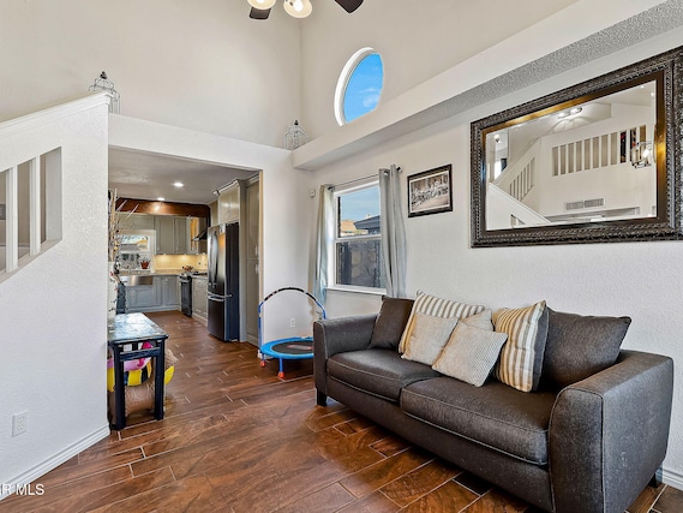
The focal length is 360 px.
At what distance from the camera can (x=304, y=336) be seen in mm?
4813

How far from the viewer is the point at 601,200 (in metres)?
2.22

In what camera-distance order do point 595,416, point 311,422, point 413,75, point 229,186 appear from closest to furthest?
1. point 595,416
2. point 311,422
3. point 413,75
4. point 229,186

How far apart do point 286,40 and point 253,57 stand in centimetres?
63

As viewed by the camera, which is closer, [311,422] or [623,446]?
[623,446]

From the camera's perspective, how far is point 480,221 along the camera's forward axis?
9.56 feet

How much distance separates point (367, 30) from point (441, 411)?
4039 millimetres

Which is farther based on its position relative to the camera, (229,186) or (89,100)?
(229,186)

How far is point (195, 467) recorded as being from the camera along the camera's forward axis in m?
2.18

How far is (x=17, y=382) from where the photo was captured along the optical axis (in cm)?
202

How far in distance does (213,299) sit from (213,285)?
0.24m

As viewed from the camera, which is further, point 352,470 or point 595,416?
point 352,470

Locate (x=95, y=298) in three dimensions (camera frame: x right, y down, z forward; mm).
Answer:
(-1732, 296, 2542)

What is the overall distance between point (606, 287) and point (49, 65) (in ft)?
17.1

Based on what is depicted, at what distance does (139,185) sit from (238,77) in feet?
9.41

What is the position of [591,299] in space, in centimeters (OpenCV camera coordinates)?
(160, 28, 228)

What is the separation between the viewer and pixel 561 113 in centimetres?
243

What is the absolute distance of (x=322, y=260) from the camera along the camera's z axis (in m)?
4.58

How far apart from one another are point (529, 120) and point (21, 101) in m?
4.56

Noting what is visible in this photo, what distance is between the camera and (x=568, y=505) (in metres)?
1.52

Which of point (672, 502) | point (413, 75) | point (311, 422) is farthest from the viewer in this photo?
point (413, 75)

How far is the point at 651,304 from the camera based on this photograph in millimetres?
2046

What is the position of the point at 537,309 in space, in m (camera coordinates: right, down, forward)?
(1.21, 0.33, 2.21)
